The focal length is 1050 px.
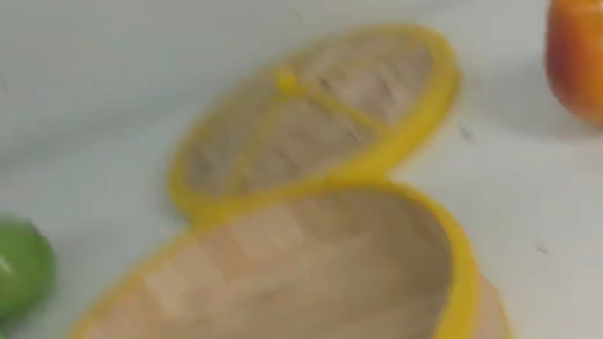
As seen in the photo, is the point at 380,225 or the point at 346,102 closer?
the point at 380,225

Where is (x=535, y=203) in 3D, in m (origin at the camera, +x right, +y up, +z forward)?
(0.118, -0.017, 0.528)

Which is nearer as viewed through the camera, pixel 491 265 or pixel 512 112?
pixel 491 265

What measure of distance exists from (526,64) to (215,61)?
0.290 meters

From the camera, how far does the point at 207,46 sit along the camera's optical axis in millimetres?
831

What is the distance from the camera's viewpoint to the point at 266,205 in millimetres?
517

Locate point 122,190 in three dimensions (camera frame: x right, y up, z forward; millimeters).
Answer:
(-119, -14, 697)

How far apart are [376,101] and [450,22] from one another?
11.4 centimetres

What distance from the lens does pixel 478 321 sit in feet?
1.320

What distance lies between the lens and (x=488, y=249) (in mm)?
514

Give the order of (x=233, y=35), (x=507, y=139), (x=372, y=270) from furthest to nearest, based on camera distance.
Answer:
(x=233, y=35)
(x=507, y=139)
(x=372, y=270)

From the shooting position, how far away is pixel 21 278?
1.946ft

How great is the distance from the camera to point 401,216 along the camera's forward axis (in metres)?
0.475

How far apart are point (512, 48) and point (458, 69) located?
0.039m

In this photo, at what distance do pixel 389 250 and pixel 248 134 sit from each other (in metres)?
0.192

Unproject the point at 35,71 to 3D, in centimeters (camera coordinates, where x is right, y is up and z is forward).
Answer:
(-21.3, 7.9, 84.5)

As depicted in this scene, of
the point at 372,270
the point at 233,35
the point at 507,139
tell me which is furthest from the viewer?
the point at 233,35

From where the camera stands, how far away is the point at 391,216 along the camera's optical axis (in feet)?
1.582

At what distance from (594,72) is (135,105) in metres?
0.420

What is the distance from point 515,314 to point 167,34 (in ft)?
1.450

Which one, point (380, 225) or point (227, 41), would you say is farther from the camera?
point (227, 41)

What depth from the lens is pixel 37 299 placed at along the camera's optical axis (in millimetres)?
605

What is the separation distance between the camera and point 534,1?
684 mm
